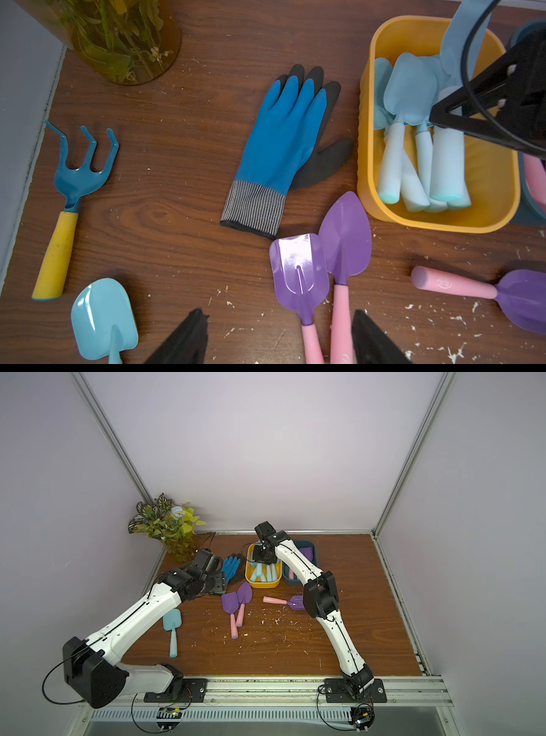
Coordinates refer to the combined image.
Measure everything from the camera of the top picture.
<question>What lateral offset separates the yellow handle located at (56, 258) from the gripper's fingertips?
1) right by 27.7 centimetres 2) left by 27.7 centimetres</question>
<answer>2</answer>
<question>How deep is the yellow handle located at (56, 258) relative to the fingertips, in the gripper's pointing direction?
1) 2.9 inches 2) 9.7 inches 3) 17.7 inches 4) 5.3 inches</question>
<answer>4</answer>
